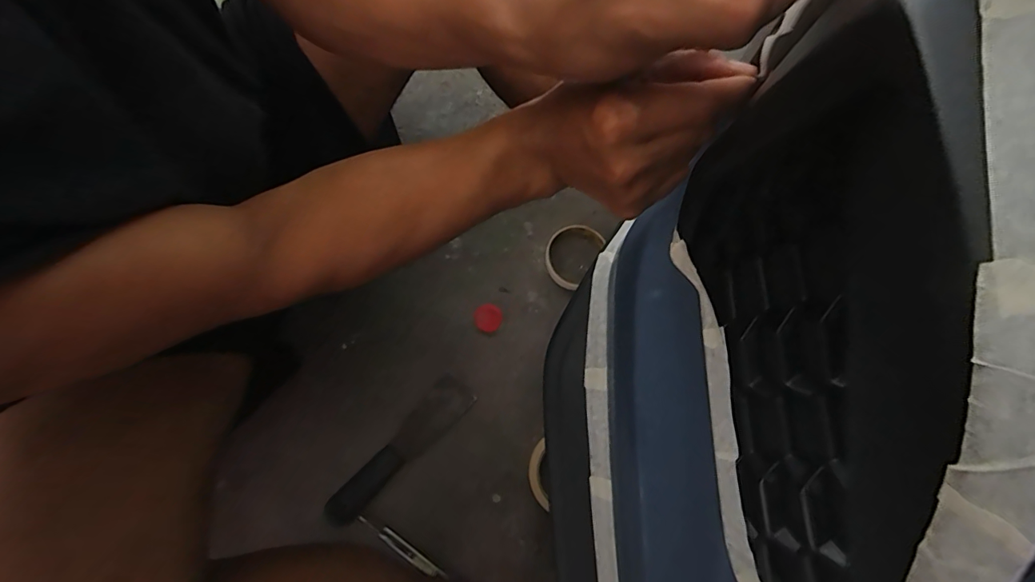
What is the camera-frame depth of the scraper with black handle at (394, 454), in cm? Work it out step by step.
Edges: (464, 383), (332, 524)
True size across the line of sight ≈ 21.9 cm
Size in pixels = √((464 - 332)² + (524 - 383)²) = 193 px
Focal length ≈ 450 px
Distance from the camera = focal length × true size / size in pixels = 450 × 21.9 / 193 = 51.1 cm
